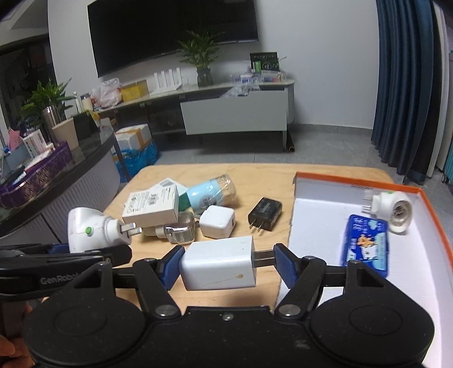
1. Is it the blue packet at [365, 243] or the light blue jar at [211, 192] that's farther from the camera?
The light blue jar
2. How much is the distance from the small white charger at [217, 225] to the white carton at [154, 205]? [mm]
89 millimeters
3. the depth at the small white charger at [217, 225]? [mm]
276 millimeters
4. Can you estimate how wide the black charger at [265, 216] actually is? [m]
0.037 meters
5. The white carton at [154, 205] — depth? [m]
0.275 meters
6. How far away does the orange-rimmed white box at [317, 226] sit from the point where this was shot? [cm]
28.3 centimeters
